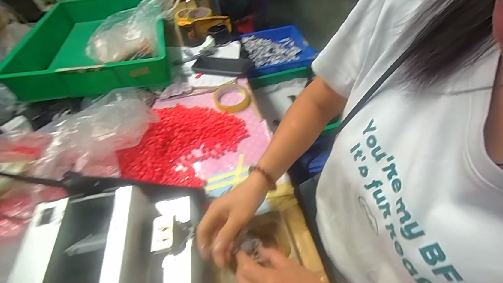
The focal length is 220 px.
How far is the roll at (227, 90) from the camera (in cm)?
56.8
